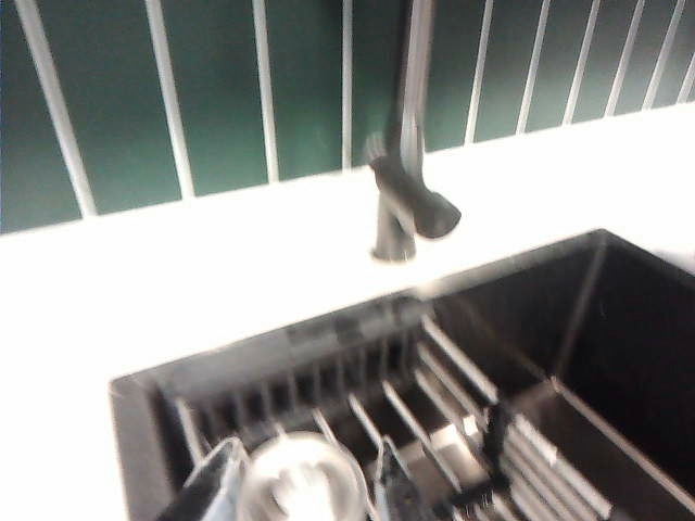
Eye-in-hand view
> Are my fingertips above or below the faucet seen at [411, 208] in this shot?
below
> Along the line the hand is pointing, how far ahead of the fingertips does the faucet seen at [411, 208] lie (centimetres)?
28 cm
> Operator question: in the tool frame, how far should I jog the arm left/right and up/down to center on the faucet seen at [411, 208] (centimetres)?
right 5 cm, down 6 cm
